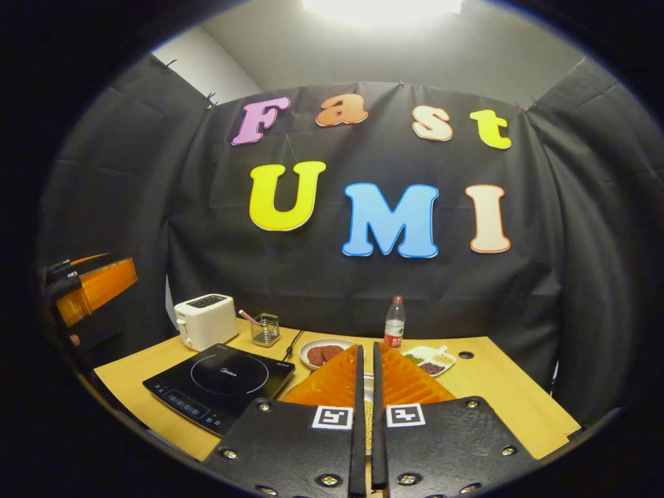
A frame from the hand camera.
Say the depth of the spot at pixel column 456, row 229. -> Approx. 0.711 meters
Say the depth of the spot at pixel column 475, row 110. -> Approx. 0.703 meters
Depth-wise, the spot at pixel column 289, row 411 or the spot at pixel column 476, row 235: which comes first? -> The spot at pixel column 289, row 411
For this image, determine the depth of the spot at pixel column 296, row 148. -> Approx. 0.859 meters
How far into the scene is the spot at pixel column 298, row 305, counting from the camera? -> Approx. 0.822 meters
Please verify whether the lens is less than 1.9 meters from the spot at pixel column 234, row 272. Reply YES or NO. -> YES
